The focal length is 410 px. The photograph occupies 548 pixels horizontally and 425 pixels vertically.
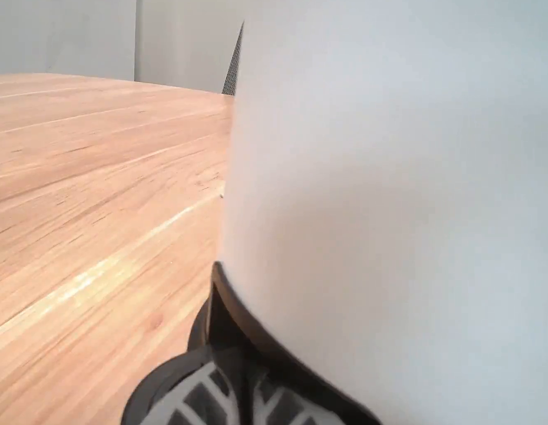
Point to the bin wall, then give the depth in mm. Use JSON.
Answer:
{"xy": [495, 213], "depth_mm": 61}

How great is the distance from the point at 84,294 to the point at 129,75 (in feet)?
9.489

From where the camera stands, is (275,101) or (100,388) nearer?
(275,101)

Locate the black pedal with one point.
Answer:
(179, 364)

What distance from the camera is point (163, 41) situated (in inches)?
111.11

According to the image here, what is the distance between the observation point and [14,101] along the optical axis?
1.820 ft

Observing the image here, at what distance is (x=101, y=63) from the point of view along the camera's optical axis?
2.464 m

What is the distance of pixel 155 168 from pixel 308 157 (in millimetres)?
292

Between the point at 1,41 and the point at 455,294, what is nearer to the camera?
the point at 455,294

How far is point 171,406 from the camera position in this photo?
0.259ft

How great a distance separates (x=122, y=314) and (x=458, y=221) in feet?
0.462

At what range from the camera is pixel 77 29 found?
7.278ft

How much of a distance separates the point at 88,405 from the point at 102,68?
2.755m

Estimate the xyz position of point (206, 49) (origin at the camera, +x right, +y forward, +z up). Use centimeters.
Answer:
(-44.2, 274.3, 110.4)

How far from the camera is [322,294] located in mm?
78

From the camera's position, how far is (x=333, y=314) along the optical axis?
77 mm

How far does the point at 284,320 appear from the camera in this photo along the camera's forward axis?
0.283 feet

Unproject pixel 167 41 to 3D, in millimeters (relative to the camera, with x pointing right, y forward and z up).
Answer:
(-733, 2815, 1204)

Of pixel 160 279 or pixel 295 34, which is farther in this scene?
pixel 160 279
